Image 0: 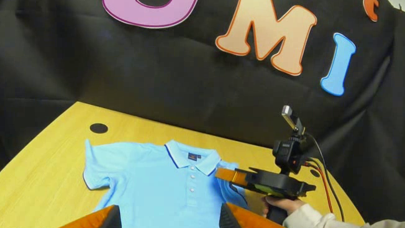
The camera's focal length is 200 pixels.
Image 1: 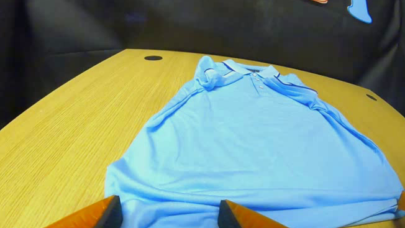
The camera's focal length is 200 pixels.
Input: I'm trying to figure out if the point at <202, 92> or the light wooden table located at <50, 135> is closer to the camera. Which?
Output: light wooden table located at <50, 135>
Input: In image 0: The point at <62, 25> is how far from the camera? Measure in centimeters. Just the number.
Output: 43.8
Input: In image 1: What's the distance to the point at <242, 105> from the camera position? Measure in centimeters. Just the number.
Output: 33.4
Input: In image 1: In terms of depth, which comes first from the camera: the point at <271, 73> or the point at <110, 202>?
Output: point at <110, 202>
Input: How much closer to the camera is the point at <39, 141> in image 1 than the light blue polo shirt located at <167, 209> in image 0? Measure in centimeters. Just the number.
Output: 15.3
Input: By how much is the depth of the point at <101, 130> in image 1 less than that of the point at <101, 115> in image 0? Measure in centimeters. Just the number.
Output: 32.9
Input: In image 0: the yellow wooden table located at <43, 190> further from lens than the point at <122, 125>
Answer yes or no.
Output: no
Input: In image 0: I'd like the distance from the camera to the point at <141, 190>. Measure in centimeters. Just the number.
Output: 35.6
